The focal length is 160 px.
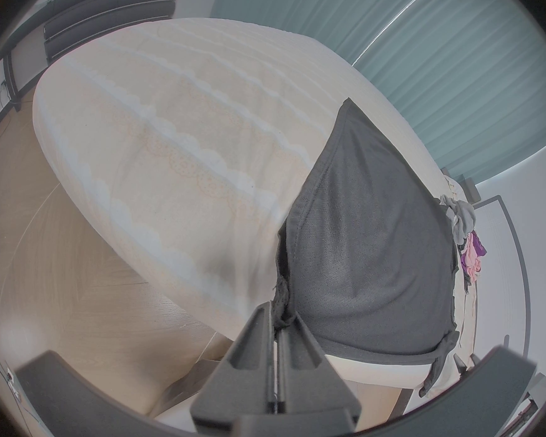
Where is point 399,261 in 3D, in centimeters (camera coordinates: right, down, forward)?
(17.4, 5.9, 18.4)

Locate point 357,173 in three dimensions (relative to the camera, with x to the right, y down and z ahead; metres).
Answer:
(0.115, -0.062, 0.203)

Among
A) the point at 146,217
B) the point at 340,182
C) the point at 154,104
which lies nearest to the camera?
the point at 146,217

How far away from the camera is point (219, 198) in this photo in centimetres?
11.8

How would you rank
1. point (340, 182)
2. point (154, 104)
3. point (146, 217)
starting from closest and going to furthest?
point (146, 217) < point (154, 104) < point (340, 182)

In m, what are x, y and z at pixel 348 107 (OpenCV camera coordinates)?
(0.158, -0.237, 0.286)

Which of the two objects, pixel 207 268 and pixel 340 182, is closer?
pixel 207 268

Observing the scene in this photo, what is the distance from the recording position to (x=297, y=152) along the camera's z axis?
169mm

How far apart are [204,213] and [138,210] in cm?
4.7

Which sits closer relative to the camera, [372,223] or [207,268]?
[207,268]

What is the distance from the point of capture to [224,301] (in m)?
0.10

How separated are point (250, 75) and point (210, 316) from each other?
11.67 inches

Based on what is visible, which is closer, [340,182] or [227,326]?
[227,326]

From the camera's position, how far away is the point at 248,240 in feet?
0.38

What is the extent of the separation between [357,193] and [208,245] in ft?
0.58

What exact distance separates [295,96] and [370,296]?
0.942 feet

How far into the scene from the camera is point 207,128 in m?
0.13

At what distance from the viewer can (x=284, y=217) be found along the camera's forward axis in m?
0.14

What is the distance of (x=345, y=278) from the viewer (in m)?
0.14

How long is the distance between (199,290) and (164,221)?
53 mm

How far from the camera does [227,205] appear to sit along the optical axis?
11.9cm

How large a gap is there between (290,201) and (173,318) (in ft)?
1.68

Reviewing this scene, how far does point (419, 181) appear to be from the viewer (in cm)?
33.3
